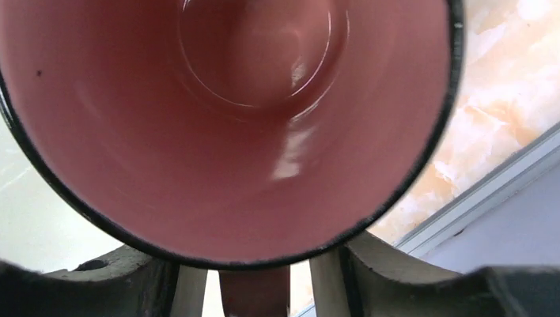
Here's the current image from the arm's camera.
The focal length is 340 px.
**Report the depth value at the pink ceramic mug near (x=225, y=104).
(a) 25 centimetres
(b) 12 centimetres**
(b) 12 centimetres

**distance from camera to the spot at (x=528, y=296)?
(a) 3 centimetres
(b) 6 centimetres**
(a) 3 centimetres

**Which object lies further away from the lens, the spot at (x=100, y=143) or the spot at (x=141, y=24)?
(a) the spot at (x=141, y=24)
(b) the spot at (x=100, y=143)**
(a) the spot at (x=141, y=24)

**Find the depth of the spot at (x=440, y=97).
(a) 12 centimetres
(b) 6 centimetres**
(b) 6 centimetres

